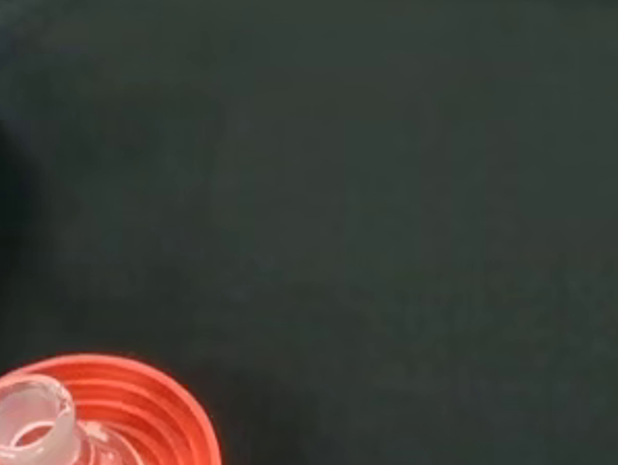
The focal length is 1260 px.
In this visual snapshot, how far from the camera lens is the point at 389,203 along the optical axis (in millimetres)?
513

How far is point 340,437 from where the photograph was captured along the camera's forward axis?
449mm

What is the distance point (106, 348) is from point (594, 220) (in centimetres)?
19.8

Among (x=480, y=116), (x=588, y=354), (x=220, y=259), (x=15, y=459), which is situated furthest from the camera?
(x=480, y=116)

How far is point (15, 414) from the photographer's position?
35.5 cm

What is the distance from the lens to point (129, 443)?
40.9cm

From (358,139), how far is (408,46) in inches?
2.40

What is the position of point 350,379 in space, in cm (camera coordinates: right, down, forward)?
(1.5, 5.4, 46.3)

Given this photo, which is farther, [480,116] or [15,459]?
[480,116]

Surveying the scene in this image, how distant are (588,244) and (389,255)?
0.259 feet

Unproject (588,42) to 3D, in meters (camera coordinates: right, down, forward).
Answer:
(0.126, -0.086, 0.565)

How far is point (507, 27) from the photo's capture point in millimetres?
573

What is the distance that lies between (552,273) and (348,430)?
0.105 m

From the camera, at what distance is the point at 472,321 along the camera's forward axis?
47.5 centimetres

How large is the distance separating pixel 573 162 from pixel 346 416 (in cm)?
15.2

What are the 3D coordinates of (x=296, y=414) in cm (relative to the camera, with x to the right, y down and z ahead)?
(-0.4, 6.6, 45.6)

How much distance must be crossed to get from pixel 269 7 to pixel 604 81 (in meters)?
0.158

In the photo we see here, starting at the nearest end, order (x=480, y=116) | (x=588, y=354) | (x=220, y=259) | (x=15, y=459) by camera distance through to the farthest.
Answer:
(x=15, y=459), (x=588, y=354), (x=220, y=259), (x=480, y=116)

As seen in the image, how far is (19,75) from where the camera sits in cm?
56.7

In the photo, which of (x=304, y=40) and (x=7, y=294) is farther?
(x=304, y=40)

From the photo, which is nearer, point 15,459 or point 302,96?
point 15,459

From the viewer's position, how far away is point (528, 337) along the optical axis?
47.0 centimetres

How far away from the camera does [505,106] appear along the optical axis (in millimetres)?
543
